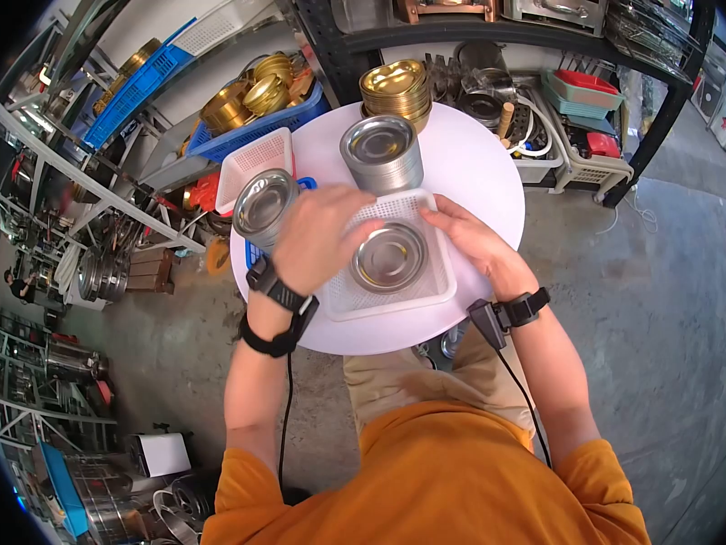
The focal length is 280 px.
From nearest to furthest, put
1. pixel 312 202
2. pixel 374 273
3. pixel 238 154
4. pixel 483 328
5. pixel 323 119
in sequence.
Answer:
1. pixel 312 202
2. pixel 483 328
3. pixel 374 273
4. pixel 238 154
5. pixel 323 119

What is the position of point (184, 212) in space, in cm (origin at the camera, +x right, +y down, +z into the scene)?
(-116.1, -38.1, 150.5)

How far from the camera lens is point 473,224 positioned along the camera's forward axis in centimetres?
31.9

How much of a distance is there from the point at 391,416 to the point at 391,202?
0.395m

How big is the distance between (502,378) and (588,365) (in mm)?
765

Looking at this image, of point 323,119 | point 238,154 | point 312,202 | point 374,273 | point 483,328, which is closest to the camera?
point 312,202

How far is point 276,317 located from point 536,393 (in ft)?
1.106

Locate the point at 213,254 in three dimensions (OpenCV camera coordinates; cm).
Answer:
(-89.1, -10.7, 148.0)

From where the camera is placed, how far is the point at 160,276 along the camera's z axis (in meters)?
1.471

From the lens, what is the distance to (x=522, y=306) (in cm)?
29.4

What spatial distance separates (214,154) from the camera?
0.840 m

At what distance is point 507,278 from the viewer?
308 millimetres

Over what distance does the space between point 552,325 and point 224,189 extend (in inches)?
24.58

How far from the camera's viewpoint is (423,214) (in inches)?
14.17

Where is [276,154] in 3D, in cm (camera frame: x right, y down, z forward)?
(-19.9, -26.6, 57.0)

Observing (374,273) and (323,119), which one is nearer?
(374,273)

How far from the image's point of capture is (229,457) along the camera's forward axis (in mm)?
243

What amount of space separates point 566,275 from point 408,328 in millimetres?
954

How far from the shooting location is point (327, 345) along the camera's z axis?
43.5cm

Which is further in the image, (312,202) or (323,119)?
(323,119)

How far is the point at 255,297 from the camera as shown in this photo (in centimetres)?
26.0

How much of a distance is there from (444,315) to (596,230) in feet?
3.721

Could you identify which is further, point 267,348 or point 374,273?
point 374,273
